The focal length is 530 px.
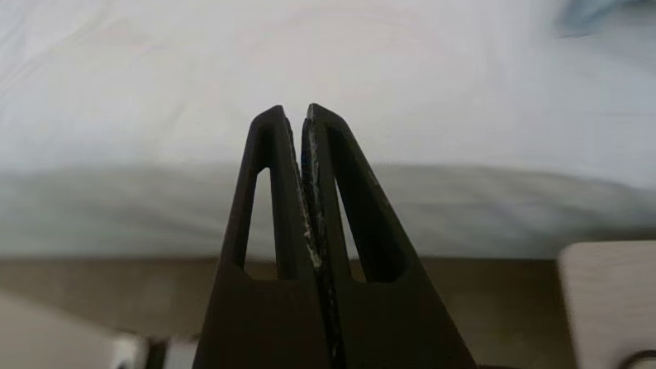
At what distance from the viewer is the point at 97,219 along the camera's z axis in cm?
67.2

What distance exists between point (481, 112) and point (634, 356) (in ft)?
0.743

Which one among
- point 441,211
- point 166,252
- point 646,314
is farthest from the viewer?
point 166,252

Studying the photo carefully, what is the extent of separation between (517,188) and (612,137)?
86mm

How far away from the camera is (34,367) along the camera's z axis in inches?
13.52

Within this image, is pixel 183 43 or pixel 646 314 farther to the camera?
pixel 183 43

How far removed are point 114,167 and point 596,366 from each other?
19.22 inches

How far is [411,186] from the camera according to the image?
1.744ft

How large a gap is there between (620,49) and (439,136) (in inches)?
6.80

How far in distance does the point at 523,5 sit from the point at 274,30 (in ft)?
0.816

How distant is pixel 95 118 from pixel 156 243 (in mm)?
208

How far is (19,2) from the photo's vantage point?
675 millimetres

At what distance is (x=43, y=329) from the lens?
0.354 metres

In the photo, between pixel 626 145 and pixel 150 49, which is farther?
pixel 150 49

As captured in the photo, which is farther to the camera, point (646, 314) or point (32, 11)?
point (32, 11)

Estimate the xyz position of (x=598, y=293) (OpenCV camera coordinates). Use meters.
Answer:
(0.224, 0.090, 0.483)

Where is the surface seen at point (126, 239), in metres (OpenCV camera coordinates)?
(-0.276, 0.077, 0.711)

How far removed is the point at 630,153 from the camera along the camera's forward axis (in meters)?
0.472

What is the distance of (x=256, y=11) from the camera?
0.583 metres

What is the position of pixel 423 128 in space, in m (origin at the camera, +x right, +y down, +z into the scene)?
(0.087, -0.053, 0.507)

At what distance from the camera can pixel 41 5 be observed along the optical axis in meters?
0.659

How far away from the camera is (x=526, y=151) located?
0.487 metres

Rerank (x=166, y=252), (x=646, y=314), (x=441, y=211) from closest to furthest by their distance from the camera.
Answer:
(x=646, y=314) → (x=441, y=211) → (x=166, y=252)
